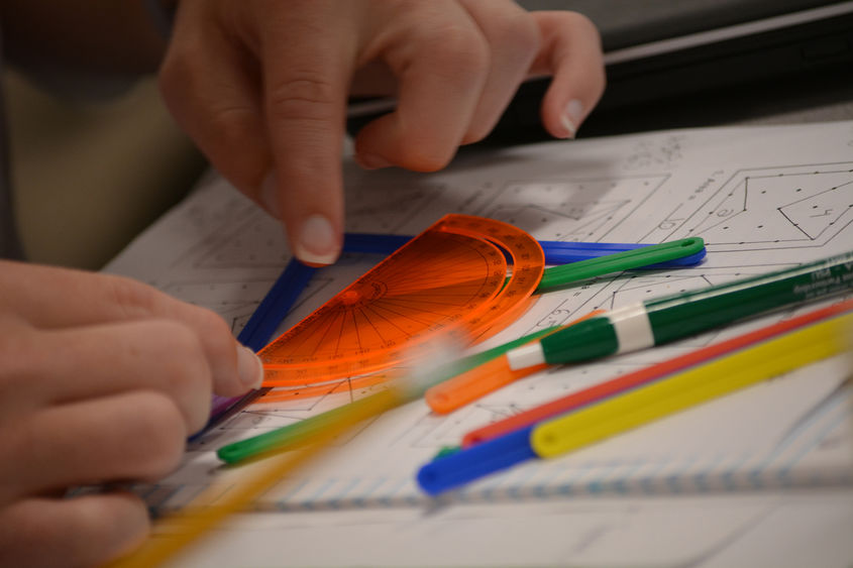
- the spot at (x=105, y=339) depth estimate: 0.22 m
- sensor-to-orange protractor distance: 0.27 m
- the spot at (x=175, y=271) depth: 0.33 m
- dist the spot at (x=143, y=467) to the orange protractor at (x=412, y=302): 0.09 m
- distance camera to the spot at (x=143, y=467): 0.21 m
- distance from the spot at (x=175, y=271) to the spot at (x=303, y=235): 0.08 m
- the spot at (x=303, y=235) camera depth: 0.27 m
